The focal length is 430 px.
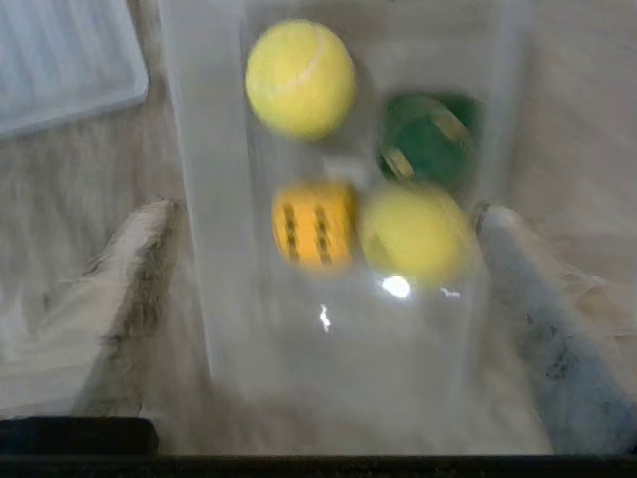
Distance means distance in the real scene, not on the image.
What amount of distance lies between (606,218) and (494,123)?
0.286 feet

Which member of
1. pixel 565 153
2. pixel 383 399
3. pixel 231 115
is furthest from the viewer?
pixel 383 399

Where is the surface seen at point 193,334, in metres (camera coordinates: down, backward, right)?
(0.091, -0.401, -0.120)

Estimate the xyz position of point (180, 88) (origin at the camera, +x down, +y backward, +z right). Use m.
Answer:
(-0.112, -0.317, -0.104)

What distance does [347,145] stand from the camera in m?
0.295

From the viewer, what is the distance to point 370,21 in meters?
0.264

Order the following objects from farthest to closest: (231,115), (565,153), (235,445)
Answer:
(235,445), (231,115), (565,153)

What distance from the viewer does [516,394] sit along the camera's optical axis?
0.321 m

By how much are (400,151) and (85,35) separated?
26.9 cm

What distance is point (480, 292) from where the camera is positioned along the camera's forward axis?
0.993 feet

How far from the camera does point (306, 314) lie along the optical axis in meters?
0.353

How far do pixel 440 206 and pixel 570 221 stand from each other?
0.295ft

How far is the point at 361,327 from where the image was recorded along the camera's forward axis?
342 millimetres

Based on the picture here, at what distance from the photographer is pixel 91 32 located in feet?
1.057

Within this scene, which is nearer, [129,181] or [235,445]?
[129,181]

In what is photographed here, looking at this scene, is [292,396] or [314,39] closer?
[314,39]

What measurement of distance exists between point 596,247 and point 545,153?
2.64 inches

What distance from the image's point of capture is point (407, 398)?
0.352 meters

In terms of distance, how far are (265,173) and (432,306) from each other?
15.7 centimetres

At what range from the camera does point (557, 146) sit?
259mm

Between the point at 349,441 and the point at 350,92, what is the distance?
0.991ft

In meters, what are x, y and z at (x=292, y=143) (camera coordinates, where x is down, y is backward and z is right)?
(-0.068, -0.305, -0.019)

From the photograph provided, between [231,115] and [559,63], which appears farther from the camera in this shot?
[231,115]
